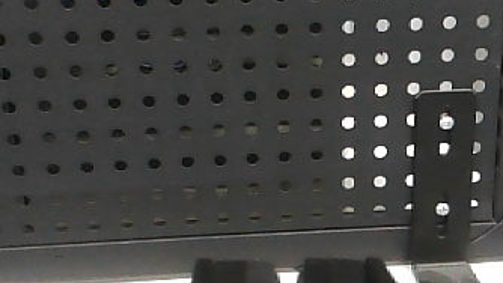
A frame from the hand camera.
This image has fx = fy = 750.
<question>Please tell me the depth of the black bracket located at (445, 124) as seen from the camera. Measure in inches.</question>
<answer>Roughly 14.3 inches.</answer>
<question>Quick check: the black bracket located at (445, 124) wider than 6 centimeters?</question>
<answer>No.</answer>
